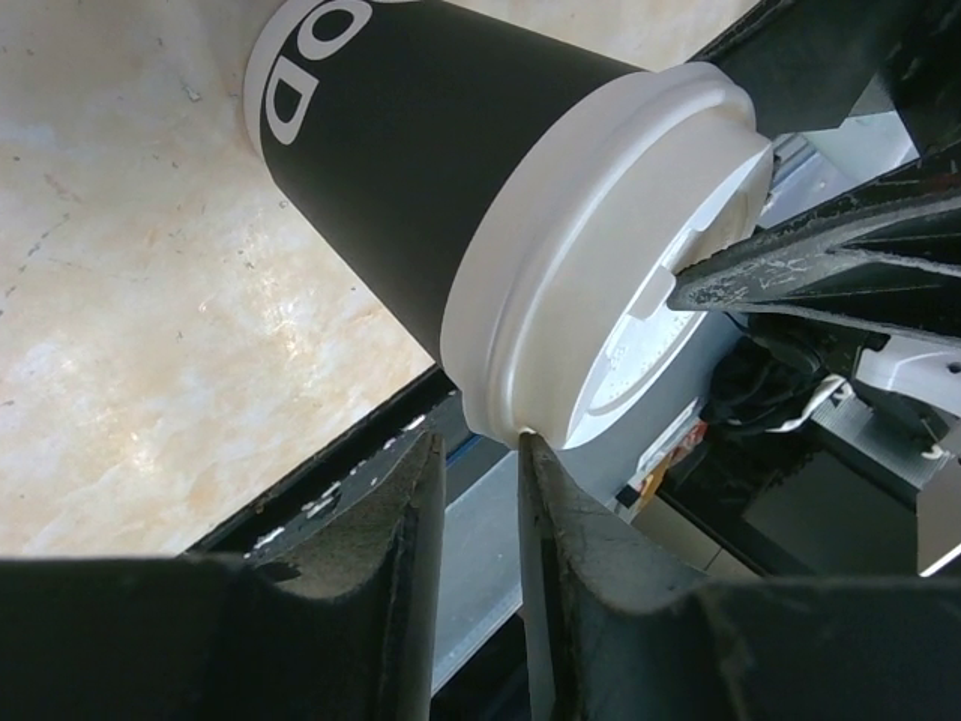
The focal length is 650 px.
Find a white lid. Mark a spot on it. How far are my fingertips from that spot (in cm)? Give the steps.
Where the fingertips would meet: pixel (477, 445), depth ≈ 14.9 cm
White lid: pixel (632, 194), depth ≈ 11.1 cm
Ahead = object depth - fingertip depth = 11.1 - 14.9 = -3.8 cm
Right of the fingertips ≈ 2.7 cm
Down from the fingertips ≈ -4.8 cm
Distance = √(ahead² + right² + down²) = √((-3.8)² + 2.7² + (-4.8)²) = 6.7 cm
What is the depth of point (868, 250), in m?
0.132
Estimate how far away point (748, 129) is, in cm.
12.6
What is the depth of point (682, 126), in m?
0.116
